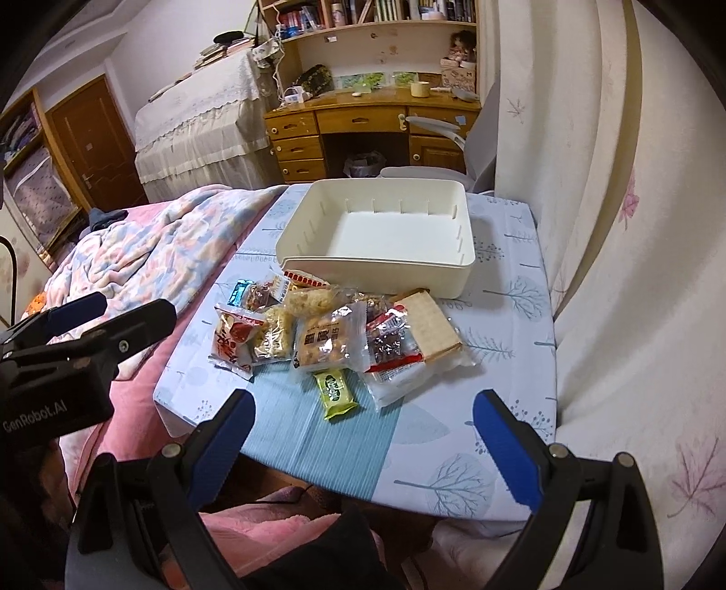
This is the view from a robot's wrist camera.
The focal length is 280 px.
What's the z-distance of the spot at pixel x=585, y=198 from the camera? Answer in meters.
0.251 m
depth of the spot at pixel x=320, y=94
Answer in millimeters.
1368 mm
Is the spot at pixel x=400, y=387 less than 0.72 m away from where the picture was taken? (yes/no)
yes
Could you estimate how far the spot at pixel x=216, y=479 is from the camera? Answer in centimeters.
7.4 cm
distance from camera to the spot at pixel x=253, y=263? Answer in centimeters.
55.0 cm
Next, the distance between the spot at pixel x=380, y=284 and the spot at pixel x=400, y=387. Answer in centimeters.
16.5 cm
